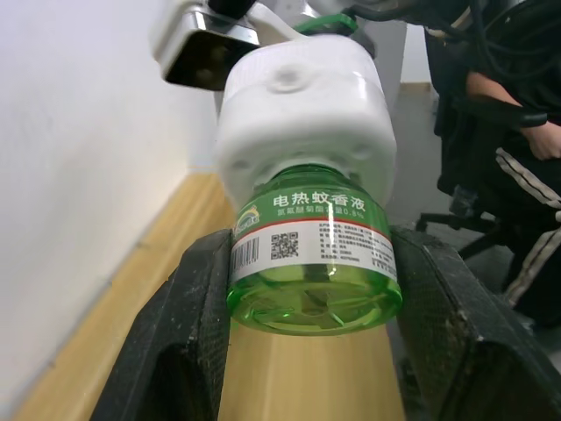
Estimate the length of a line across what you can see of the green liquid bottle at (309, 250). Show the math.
Actual size: about 3.6 cm
Opposite edges: (232, 250), (392, 250)
Size in the image = 392 - 232 = 160 px
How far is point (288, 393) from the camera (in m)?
0.284
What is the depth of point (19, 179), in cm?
29.7
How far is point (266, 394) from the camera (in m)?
0.284
